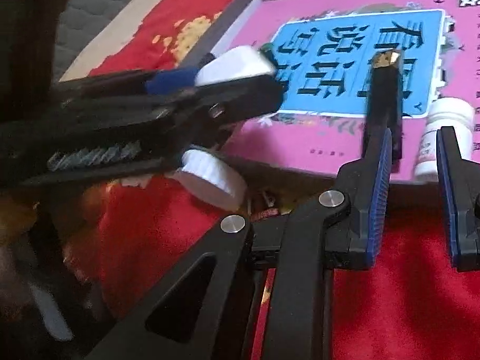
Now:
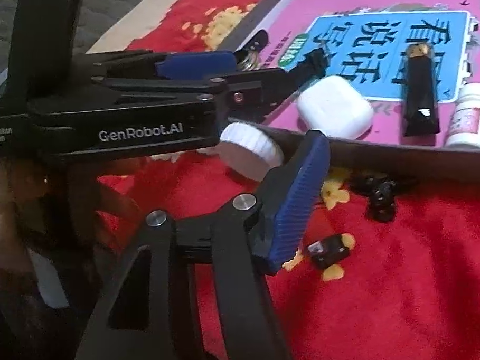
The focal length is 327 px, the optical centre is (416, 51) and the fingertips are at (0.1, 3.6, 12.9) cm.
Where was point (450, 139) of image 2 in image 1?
[418, 167]
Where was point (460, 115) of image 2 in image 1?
[430, 138]
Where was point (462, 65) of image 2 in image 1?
[436, 73]
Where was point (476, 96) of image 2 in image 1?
[448, 114]
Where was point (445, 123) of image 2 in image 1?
[414, 145]
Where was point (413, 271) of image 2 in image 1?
[385, 310]
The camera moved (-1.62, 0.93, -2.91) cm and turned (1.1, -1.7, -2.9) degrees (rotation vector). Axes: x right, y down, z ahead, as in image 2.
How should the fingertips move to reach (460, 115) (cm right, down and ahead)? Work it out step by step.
In image 1: (430, 138)
Lens distortion: small
Corrected for the turn = (430, 138) rotated by (-1.1, 1.7, 2.9) degrees = (435, 146)
Parallax in y = 146 - 115 = 31 px
Pixels from centre = 146 - 51 = 95 px
Depth = (focal length × move down - pixels from centre × move ahead) / parallax = (327 × 0.93 - 95 × (-2.91)) / 31 = (304.11 - (-276.45)) / 31 = 580.56 / 31 = 18.7 cm
Right of the camera = (x - centre x) × depth / focal length = (460 - 416) × 18.7 / 327 = 2.5 cm
Down from the camera = (y - centre y) × depth / focal length = (115 - 51) × 18.7 / 327 = 3.7 cm
Offset = (right, down, depth) - fingertips = (2.5, 3.7, 18.7) - (0.1, 3.6, 12.9) = (2.4, 0.1, 5.8) cm
Between the fingers? no
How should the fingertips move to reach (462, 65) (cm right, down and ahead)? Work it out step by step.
In image 1: (436, 73)
Lens distortion: small
Corrected for the turn = (436, 73) rotated by (-1.1, 1.7, 2.9) degrees = (444, 81)
Parallax in x = 444 - 462 = -18 px
Pixels from centre = 444 - 416 = 28 px
Depth = (focal length × move right - pixels from centre × move ahead) / parallax = (327 × (-1.62) - 28 × (-2.91)) / (-18) = (-529.74 - (-81.48)) / (-18) = -448.26 / (-18) = 24.9 cm
Right of the camera = (x - centre x) × depth / focal length = (462 - 416) × 24.9 / 327 = 3.5 cm
Down from the camera = (y - centre y) × depth / focal length = (65 - 51) × 24.9 / 327 = 1.1 cm
Offset = (right, down, depth) - fingertips = (3.5, 1.1, 24.9) - (0.1, 3.6, 12.9) = (3.4, -2.5, 12.0) cm
Between the fingers? no
